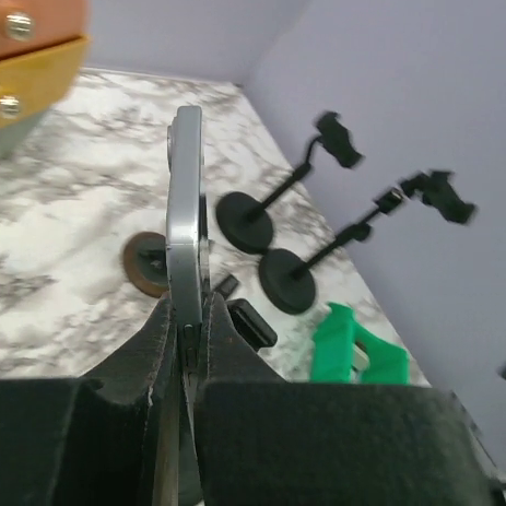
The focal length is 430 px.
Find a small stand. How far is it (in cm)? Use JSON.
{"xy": [244, 219], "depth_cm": 67.4}
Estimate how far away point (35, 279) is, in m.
0.450
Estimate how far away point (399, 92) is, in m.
0.735
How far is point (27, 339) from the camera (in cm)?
41.4
